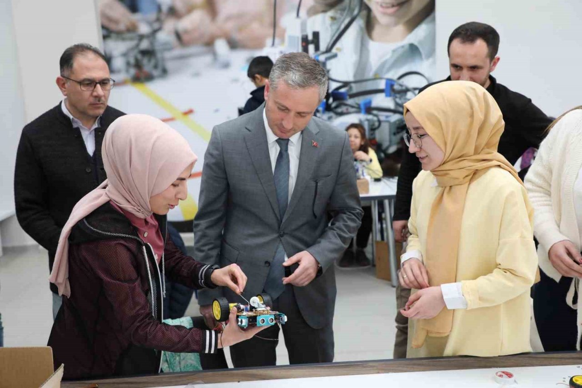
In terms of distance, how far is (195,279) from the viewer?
1777 mm

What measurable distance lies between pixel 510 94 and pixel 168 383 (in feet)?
6.21

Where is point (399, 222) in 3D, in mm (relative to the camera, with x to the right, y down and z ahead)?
(500, 129, 2537)

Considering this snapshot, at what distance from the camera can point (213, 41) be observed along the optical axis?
19.7ft

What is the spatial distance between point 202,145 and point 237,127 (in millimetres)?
4175

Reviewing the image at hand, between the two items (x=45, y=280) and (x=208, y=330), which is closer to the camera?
(x=208, y=330)

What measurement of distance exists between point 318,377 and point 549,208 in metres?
1.08

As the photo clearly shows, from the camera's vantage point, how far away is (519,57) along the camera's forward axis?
5996 mm

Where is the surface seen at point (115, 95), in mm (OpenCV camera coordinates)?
(-1919, -1075, 6051)

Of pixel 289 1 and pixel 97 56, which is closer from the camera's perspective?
pixel 97 56

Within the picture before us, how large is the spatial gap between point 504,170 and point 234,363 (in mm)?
1247

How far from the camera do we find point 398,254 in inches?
193

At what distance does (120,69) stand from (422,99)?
16.5ft

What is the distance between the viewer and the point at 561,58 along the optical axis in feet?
19.7

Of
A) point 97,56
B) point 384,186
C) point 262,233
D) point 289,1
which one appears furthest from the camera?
point 289,1

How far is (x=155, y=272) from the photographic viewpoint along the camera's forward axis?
159cm

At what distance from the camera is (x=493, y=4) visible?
5.90 metres

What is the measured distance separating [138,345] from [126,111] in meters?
5.01

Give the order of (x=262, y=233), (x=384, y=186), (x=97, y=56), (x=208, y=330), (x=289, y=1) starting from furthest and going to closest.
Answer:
(x=289, y=1) > (x=384, y=186) > (x=97, y=56) > (x=262, y=233) > (x=208, y=330)

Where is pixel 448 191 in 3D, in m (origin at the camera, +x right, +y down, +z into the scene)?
(0.48, -0.01, 1.68)

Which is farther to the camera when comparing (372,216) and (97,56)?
(372,216)

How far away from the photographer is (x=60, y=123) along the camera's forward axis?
241 cm

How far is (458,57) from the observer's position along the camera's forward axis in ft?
7.95
